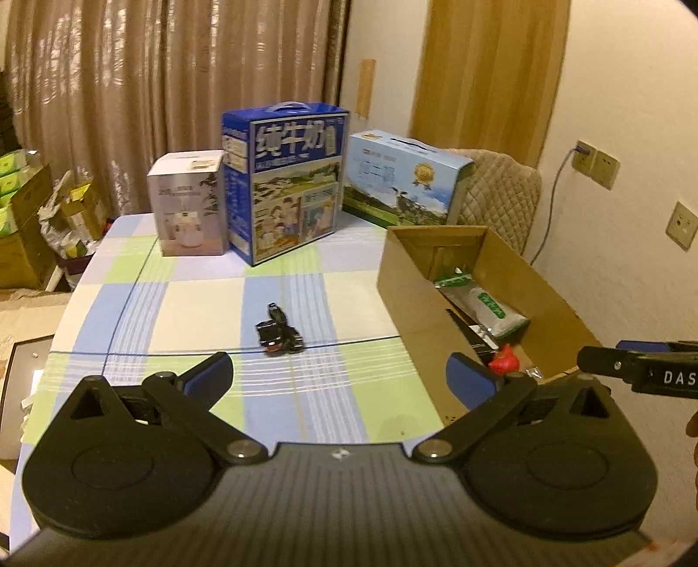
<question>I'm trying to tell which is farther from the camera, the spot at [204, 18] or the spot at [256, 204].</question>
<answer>spot at [204, 18]</answer>
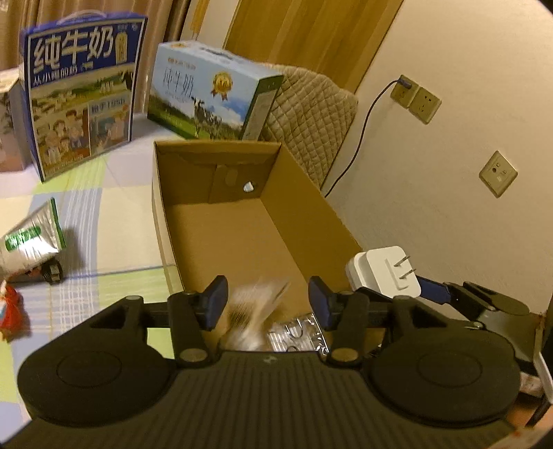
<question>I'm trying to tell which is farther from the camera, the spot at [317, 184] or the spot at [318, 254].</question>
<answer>spot at [317, 184]</answer>
